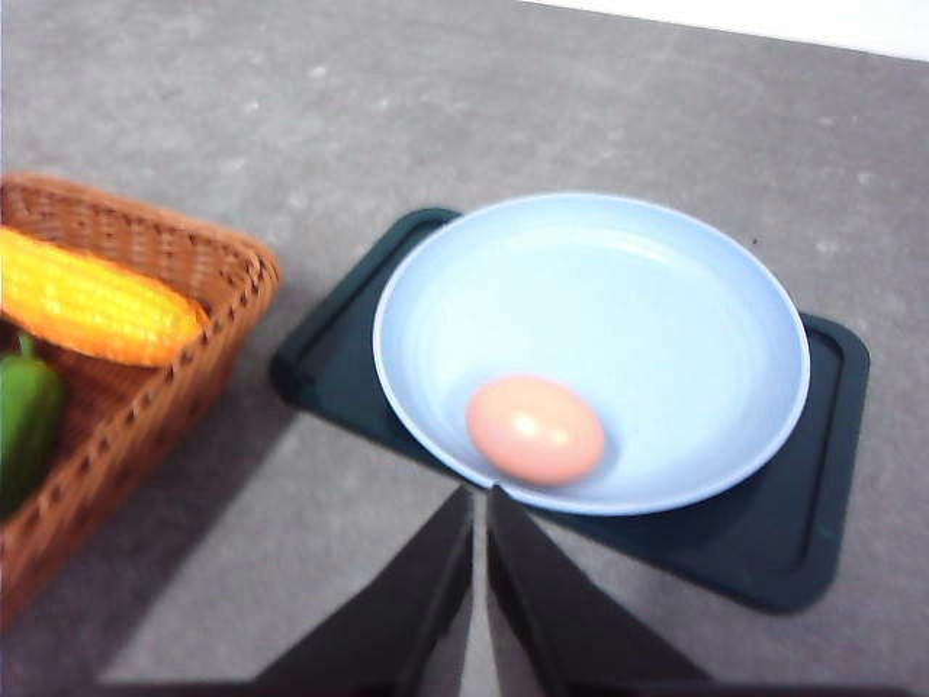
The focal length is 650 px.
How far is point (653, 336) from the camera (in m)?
0.33
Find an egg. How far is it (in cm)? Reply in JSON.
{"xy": [530, 424], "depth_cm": 25.6}
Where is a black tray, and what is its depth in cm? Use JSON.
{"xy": [759, 543], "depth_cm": 26.3}
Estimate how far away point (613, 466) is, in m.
0.28
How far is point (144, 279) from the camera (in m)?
0.31
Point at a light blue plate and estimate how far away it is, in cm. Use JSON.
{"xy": [624, 301], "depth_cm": 34.5}
